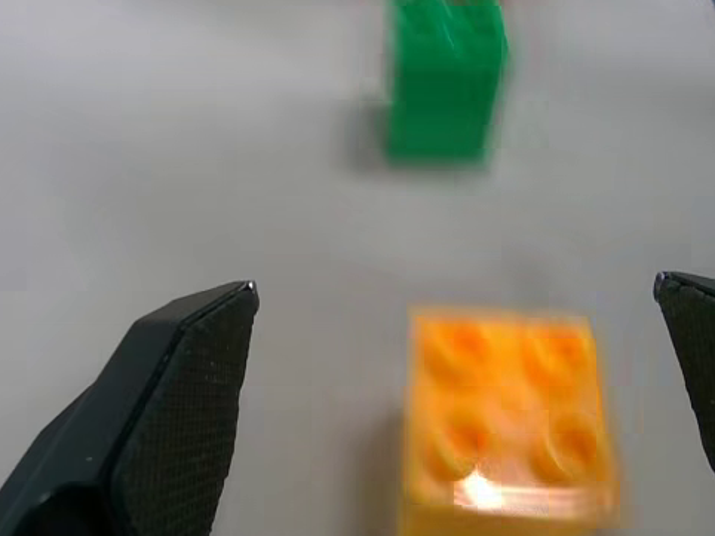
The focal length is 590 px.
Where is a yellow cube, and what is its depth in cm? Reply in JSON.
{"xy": [511, 468], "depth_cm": 8.5}
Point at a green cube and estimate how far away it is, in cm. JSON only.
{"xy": [451, 48], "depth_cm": 13.9}
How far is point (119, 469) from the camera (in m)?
0.057
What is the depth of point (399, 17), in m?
0.142
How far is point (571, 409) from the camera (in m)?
0.088
